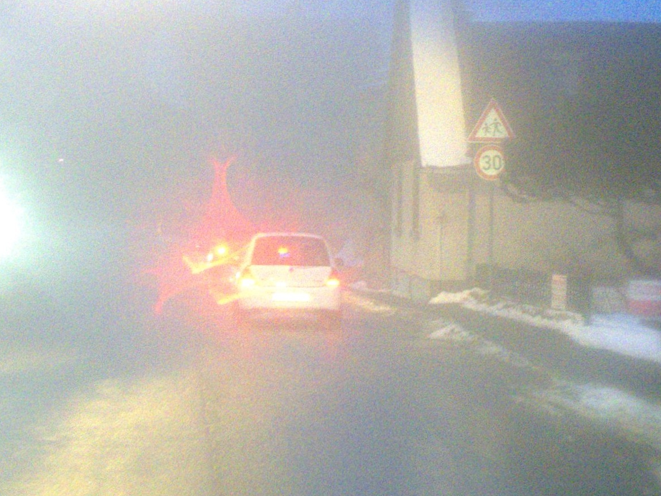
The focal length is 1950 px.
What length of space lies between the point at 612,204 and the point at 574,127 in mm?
1884

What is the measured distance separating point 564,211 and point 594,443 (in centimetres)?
2285

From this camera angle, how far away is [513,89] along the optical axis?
108 ft

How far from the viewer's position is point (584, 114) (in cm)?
3087

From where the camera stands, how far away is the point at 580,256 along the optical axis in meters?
36.4

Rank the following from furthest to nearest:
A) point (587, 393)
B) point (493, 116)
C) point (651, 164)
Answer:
point (493, 116) > point (651, 164) > point (587, 393)

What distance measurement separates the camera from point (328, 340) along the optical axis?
92.7 feet

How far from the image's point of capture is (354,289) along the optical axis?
93.5ft

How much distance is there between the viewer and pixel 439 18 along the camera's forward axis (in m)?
38.3

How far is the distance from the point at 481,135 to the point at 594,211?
4.38 m

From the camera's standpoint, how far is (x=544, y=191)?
31.9 m

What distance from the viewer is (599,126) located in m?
30.4

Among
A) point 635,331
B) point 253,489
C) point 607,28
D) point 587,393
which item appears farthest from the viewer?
point 607,28

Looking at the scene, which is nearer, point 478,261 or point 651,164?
point 651,164

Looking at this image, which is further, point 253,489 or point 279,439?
point 279,439

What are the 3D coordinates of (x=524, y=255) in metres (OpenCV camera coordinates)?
(3.60, 0.14, 36.37)

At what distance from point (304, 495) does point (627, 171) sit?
62.8 ft

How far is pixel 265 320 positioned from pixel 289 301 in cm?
46

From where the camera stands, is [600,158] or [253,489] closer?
[253,489]

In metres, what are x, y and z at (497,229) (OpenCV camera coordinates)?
(2.80, -0.31, 32.98)

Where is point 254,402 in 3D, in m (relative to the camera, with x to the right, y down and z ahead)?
(-0.63, 1.29, 16.40)

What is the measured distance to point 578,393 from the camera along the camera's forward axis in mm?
18146

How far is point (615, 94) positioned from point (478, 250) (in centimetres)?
704
